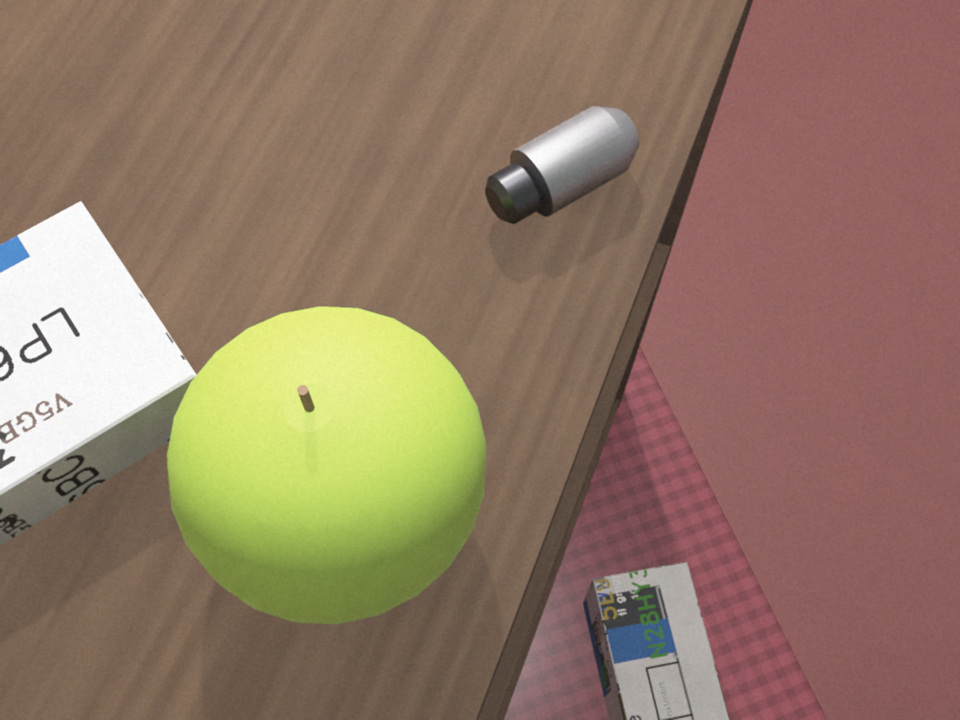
What's the spatial distance between the plug at <563, 164> and the spot at pixel <104, 159>? Measure in millimetres.

Roughly 157 mm.

What's the distance from my viewpoint to the plug at <563, 164>? Measure in millimetres.

It's roughly 325 mm from the lens.

How far does the camera sit from the spot at pixel <557, 658>? Measure in millimetres.

It's roughly 755 mm from the lens.

Need depth of the spot at pixel <104, 159> from the camera. Measure in millimetres.

Its depth is about 353 mm.

Looking at this photo, is the spot at pixel <157, 438> farther from the camera than the spot at pixel <637, 695>?

no

What's the depth of the spot at pixel <473, 694> in this frame? Measure in millimetres.

The camera is 279 mm from the spot at pixel <473, 694>.

Give me the range from the camera to the spot at pixel <235, 384>. Measure in millimetres.

The spot at pixel <235, 384> sits about 240 mm away.

